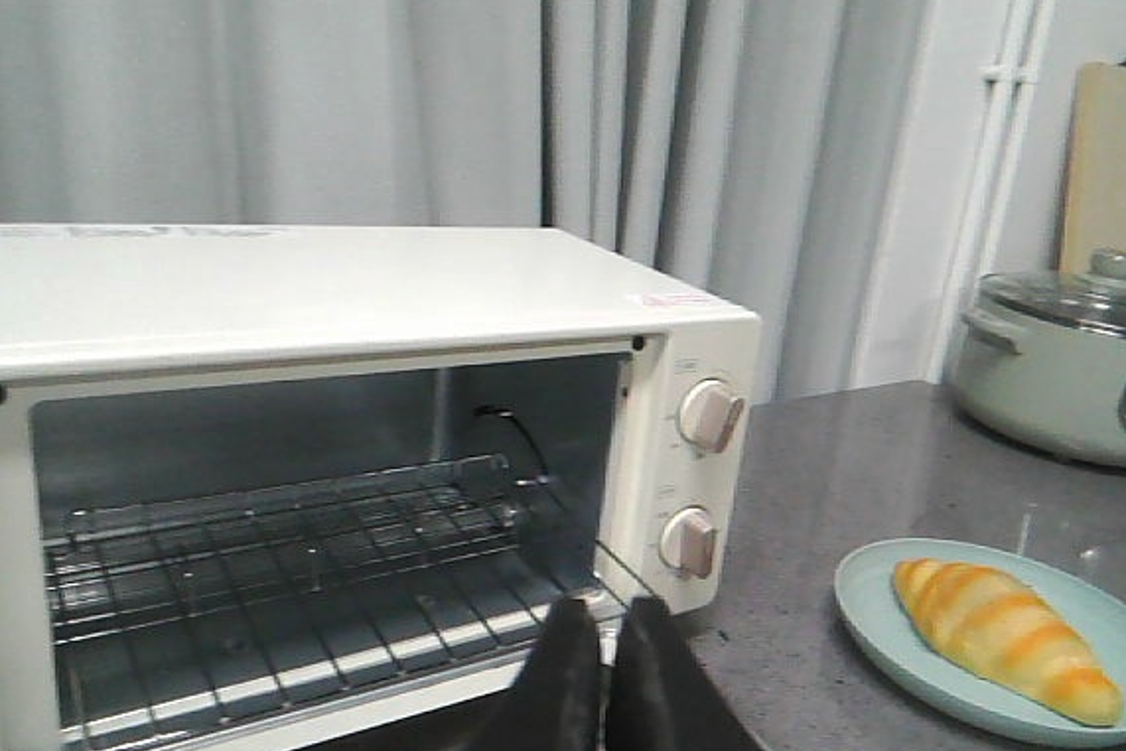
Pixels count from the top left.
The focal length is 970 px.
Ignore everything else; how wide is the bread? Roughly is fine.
6 cm
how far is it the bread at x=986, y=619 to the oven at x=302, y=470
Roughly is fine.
43 cm
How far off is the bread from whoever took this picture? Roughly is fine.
57 cm
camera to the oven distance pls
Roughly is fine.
62 cm
